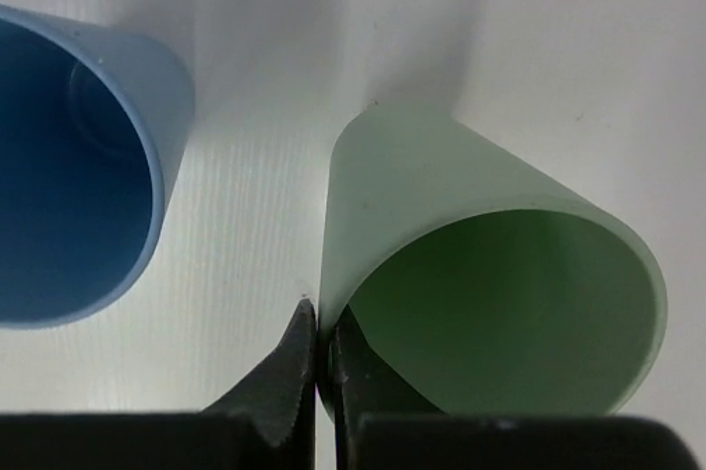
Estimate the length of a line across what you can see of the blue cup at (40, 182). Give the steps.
Physical size ≈ 8.4 cm
Endpoints: (40, 14), (40, 325)
Apparent size = 325 - 14 = 311 px
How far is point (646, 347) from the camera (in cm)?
13.8
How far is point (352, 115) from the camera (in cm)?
26.2
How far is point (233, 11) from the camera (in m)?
0.240
